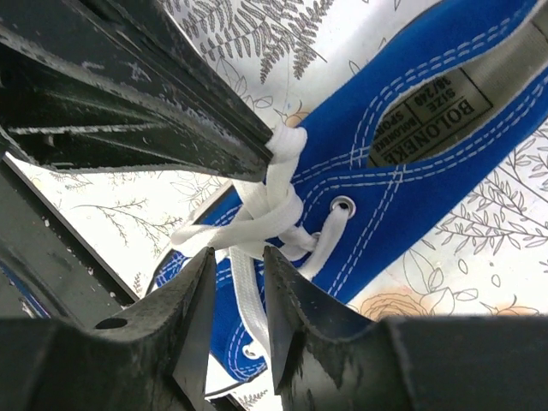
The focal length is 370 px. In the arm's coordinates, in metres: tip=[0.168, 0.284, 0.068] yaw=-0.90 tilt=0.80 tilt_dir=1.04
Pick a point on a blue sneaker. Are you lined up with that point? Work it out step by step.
Blue sneaker: at (402, 141)
Going straight down, the gripper lands at: (239, 254)
Error right in the picture ~ 0.060 m
Error up in the picture ~ 0.045 m
Picture right, in the arm's axes = (cos(yaw), sin(yaw)) = (cos(-0.90), sin(-0.90)) = (0.622, -0.783)
Picture up, in the arm's axes = (-sin(yaw), cos(yaw)) = (0.783, 0.622)
Move = error right * picture right + error up * picture up = 0.060 * (0.622, -0.783) + 0.045 * (0.783, 0.622) = (0.073, -0.019) m
Target = tip + move = (0.168, 0.284) + (0.073, -0.019) = (0.241, 0.265) m
Length of the move = sqrt(0.073**2 + (-0.019)**2) = 0.075 m
Lined up (within 0.02 m)? 0.075 >= 0.02, so no
